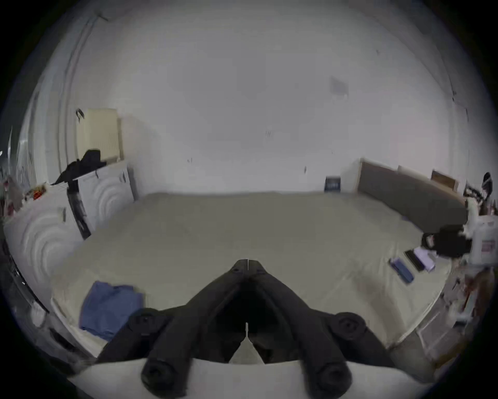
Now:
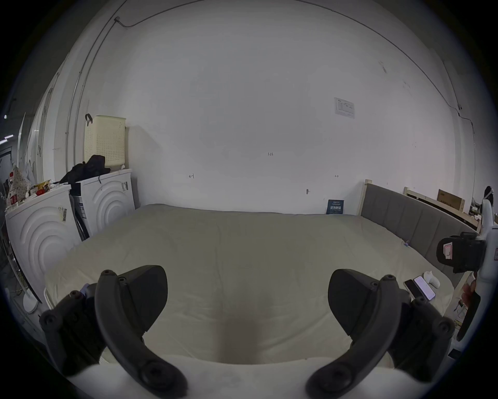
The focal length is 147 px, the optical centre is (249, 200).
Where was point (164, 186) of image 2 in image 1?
[162, 173]
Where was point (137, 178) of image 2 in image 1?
[134, 168]
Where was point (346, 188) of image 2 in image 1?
[343, 166]
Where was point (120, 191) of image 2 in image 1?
[118, 183]
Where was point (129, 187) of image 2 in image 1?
[126, 178]
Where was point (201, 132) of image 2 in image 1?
[198, 116]
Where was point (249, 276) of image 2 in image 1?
[262, 250]
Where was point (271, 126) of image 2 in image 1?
[267, 107]
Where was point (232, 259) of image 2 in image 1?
[242, 235]
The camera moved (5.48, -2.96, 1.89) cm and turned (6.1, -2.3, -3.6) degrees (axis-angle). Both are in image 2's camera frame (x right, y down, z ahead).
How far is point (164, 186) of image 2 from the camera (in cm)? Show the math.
Match in image 1: (162, 173)
Lens distortion: too large to triangulate
Estimated depth ≈ 118.2 cm
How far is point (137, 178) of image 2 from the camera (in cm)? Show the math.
Match in image 1: (134, 168)
Lens distortion: too large to triangulate
Estimated depth ≈ 116.8 cm
